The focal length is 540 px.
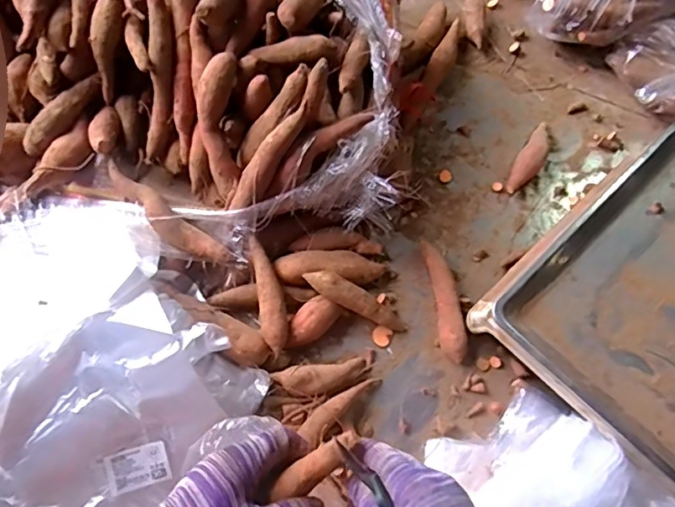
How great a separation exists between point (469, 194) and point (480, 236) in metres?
0.060

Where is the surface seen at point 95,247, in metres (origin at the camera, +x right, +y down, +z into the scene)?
(-0.296, -0.008, 0.653)

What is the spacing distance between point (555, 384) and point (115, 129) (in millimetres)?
573

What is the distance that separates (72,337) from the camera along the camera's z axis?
0.525 meters

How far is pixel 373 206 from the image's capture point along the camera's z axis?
0.604m

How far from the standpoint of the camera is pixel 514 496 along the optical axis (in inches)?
19.84

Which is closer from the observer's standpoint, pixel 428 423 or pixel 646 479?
pixel 646 479

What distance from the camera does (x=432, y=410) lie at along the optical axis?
0.599 meters

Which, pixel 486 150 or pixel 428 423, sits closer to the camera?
pixel 428 423

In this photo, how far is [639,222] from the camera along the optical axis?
58.3 centimetres

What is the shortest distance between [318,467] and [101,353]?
0.279m

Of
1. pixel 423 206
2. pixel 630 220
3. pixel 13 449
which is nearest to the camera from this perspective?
pixel 13 449

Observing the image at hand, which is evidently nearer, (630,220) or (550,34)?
(630,220)

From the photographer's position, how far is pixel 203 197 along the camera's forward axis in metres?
0.670

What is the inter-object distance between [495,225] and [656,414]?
275 millimetres

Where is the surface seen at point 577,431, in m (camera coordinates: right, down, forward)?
(0.223, 0.166, 0.516)

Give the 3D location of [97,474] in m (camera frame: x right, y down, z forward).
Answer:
(-0.236, 0.218, 0.526)

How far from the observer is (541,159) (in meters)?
0.694

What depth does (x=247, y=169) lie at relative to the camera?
0.589 m

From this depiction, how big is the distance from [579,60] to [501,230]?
30.1 cm

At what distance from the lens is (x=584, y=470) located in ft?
1.586

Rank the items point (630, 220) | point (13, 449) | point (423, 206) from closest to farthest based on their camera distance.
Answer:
point (13, 449) < point (630, 220) < point (423, 206)

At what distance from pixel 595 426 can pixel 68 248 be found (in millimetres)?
595
